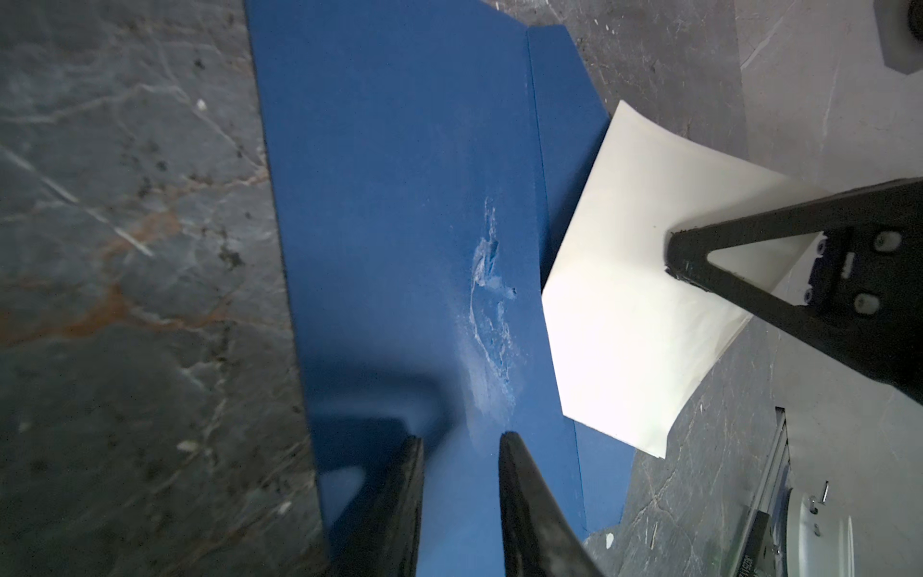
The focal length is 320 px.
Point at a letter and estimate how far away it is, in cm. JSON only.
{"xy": [640, 299], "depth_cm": 15.2}
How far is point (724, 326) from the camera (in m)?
0.155
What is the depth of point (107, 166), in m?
0.061
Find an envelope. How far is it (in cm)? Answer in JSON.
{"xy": [399, 200], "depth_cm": 9.8}
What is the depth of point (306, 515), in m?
0.079
